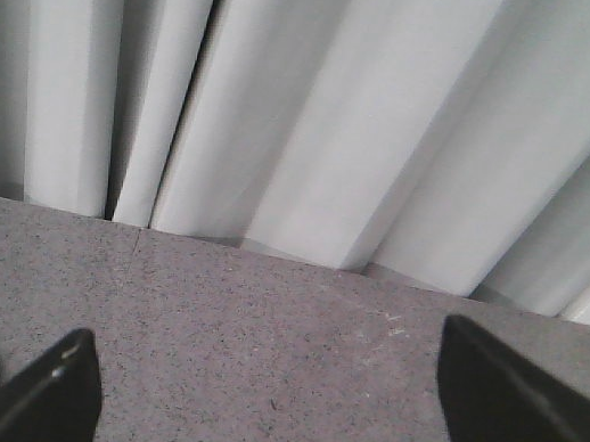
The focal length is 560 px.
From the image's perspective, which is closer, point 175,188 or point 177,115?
point 177,115

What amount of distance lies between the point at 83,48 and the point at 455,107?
35.0cm

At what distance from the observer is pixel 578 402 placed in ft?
0.27

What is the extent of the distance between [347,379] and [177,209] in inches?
10.31

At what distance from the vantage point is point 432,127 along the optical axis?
550 millimetres

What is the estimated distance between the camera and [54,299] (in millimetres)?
545

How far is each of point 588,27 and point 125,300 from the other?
1.657 feet

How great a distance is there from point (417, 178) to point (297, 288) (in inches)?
7.26

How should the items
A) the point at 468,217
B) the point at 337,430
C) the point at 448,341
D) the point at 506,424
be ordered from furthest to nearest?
the point at 468,217, the point at 337,430, the point at 448,341, the point at 506,424

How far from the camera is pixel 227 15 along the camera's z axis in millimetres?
480

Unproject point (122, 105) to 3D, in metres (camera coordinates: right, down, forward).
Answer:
(-0.174, -0.117, 0.557)

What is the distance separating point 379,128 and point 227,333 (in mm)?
261

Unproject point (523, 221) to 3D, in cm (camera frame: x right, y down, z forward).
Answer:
(25.3, 0.0, 64.2)

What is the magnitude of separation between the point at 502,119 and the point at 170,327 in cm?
39.9

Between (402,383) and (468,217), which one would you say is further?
(468,217)

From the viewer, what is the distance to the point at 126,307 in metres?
0.56

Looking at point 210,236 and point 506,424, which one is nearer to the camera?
point 506,424

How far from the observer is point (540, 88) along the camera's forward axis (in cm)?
55.7

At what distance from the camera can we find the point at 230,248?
0.67m

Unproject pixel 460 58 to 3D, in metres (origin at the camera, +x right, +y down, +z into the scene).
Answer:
(0.144, -0.142, 0.498)

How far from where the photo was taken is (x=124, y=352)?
1.736ft

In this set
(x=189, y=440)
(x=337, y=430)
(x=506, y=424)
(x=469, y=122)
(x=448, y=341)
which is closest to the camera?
(x=506, y=424)

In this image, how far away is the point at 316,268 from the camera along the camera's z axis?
0.69m
